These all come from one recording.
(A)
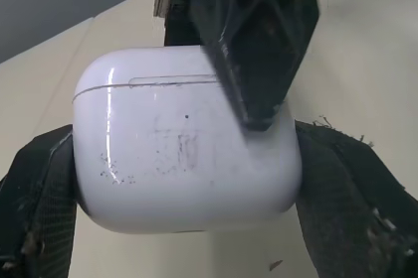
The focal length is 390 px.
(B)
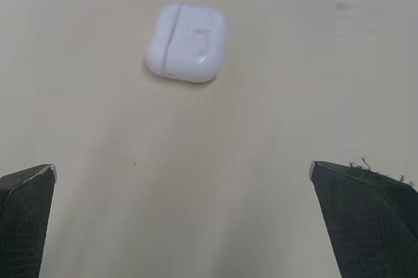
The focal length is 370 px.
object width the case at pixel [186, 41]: 4.2 centimetres.
